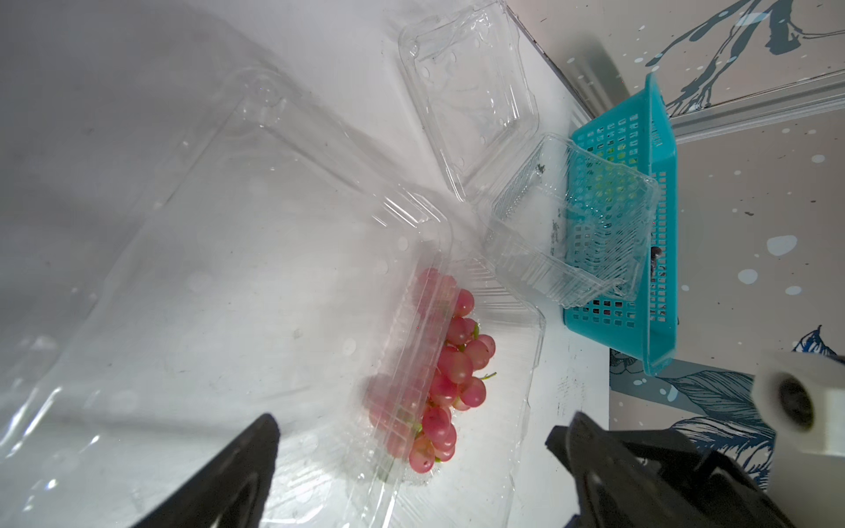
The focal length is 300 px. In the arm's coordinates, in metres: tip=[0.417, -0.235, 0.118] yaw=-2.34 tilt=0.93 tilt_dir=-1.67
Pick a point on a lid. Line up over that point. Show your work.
Lid: pixel (206, 274)
Where the gripper would land: (290, 362)
Error right in the image ≈ -0.040 m
Error up in the image ≈ 0.046 m
Image right, in the arm's axes = (cos(yaw), sin(yaw)) = (cos(-2.34), sin(-2.34)) = (-0.696, -0.718)
Image up, in the arm's axes = (-sin(yaw), cos(yaw)) = (0.718, -0.696)
Move = error right · image right + error up · image up = -0.040 · (-0.696, -0.718) + 0.046 · (0.718, -0.696) = (0.061, -0.003) m
Goal = tip + move = (0.417, -0.235) + (0.061, -0.003) = (0.478, -0.238) m
Length of the move = √(0.061² + (-0.003)²) = 0.061 m
Lined up before moving (within 0.02 m)? 0.061 ≥ 0.02, so no
